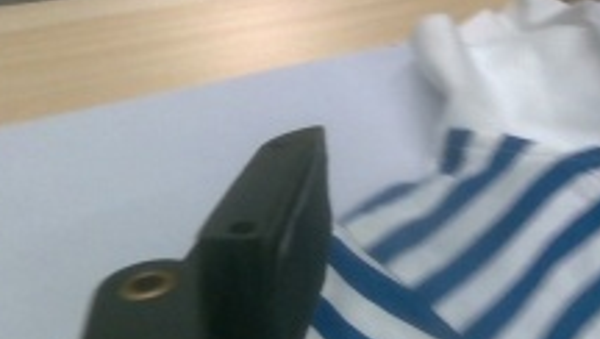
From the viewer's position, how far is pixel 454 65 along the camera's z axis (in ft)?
0.757

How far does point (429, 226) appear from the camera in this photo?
0.650 feet

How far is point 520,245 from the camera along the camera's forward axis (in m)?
0.191

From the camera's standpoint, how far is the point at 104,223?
200 mm

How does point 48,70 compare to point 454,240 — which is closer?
point 454,240

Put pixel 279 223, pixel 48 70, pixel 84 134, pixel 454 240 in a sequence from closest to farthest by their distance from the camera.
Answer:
1. pixel 279 223
2. pixel 454 240
3. pixel 84 134
4. pixel 48 70

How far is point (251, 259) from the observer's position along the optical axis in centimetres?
7.3

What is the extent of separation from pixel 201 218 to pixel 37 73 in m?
0.118

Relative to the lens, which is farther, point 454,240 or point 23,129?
point 23,129

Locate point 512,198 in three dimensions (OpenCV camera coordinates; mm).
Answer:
(74, 10, 202)

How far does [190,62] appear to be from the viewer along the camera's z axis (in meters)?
0.281

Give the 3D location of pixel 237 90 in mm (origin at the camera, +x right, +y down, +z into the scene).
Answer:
(-23, -31, 240)

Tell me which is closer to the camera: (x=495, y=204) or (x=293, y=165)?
(x=293, y=165)

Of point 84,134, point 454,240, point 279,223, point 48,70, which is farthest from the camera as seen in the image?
point 48,70

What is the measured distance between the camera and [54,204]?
0.204 metres

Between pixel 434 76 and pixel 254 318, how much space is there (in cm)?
18.1

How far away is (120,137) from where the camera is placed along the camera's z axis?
22.3cm

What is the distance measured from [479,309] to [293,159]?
111 millimetres

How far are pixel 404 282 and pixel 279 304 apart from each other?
117 millimetres

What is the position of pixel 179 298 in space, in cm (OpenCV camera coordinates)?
(-1.3, 1.4, 7.1)

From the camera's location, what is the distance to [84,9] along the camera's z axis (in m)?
0.302

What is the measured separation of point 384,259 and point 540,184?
0.207 feet

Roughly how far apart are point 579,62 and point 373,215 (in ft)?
0.348
